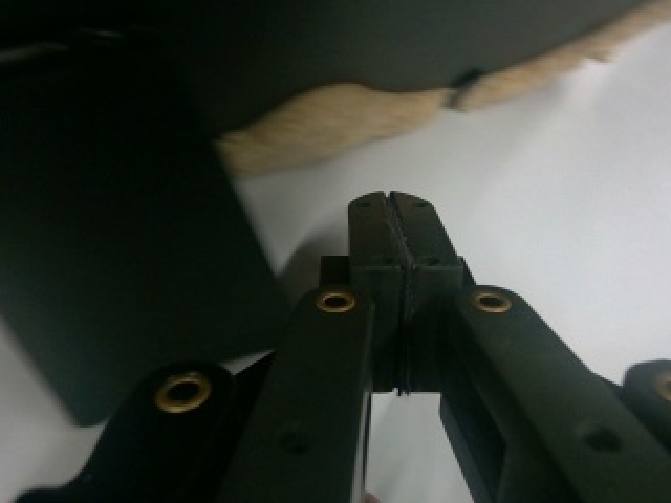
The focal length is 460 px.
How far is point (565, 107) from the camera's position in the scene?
150 millimetres

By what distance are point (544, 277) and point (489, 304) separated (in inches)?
2.18

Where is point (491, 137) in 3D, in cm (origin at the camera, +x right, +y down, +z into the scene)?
(4.9, -3.6, 14.1)

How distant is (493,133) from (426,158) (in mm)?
26

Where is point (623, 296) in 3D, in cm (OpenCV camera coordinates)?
(8.1, 1.3, 12.3)

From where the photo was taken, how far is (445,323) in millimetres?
82

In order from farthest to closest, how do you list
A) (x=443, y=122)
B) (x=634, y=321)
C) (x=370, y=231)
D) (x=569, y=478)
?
(x=443, y=122) → (x=634, y=321) → (x=370, y=231) → (x=569, y=478)

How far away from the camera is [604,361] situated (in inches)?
4.54

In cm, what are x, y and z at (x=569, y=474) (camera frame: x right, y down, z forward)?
(2.4, 2.3, 4.5)

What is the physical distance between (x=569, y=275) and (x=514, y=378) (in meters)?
0.08

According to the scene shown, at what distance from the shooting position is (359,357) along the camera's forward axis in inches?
2.56

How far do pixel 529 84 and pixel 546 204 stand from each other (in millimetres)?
46

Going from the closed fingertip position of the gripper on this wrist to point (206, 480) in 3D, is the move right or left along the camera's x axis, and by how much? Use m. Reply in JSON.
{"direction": "left", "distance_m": 0.025}

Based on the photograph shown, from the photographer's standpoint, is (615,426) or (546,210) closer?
(615,426)

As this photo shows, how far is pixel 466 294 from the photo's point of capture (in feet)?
0.26

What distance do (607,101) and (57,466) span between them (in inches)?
7.42

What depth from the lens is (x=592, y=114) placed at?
150mm

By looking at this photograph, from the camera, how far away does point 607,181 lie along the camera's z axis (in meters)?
0.14

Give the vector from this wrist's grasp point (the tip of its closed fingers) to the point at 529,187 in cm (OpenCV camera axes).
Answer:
(4.9, -1.5, 2.8)

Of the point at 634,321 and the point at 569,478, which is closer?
the point at 569,478

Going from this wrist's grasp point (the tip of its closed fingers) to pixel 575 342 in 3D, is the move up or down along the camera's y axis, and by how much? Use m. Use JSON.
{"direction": "down", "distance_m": 0.029}

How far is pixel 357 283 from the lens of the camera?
0.275ft

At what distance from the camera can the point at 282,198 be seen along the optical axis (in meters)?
0.12

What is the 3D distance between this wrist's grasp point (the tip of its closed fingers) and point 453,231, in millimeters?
30

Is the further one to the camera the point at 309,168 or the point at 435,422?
the point at 309,168

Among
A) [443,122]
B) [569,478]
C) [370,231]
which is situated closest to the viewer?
[569,478]
